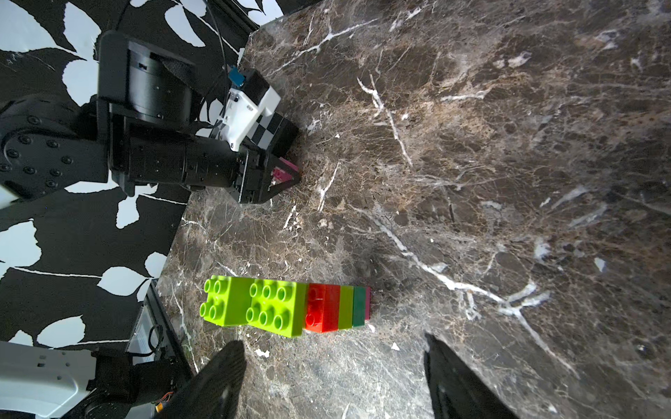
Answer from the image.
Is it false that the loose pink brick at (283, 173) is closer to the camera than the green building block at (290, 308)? yes
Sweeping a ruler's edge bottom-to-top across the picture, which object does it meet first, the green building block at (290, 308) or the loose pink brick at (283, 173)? the green building block
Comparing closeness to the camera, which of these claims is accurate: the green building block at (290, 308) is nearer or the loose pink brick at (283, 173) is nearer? the green building block is nearer
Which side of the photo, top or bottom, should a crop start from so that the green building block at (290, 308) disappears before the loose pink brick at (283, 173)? bottom
